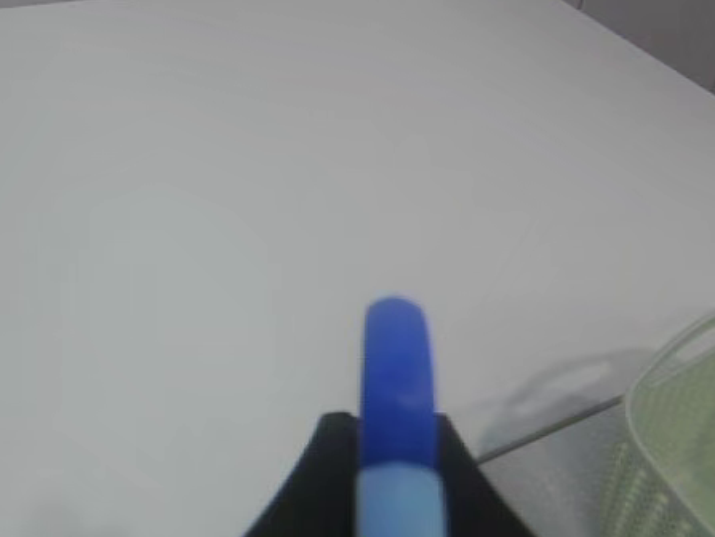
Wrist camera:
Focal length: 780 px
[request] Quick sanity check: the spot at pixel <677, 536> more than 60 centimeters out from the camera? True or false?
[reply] False
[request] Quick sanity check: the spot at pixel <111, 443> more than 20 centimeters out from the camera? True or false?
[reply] True
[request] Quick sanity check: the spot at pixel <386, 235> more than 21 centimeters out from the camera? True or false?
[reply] True
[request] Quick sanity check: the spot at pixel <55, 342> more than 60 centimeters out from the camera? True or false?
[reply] False
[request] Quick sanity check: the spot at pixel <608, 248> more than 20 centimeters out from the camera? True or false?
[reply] True
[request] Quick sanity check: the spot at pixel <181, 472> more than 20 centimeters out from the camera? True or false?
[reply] True
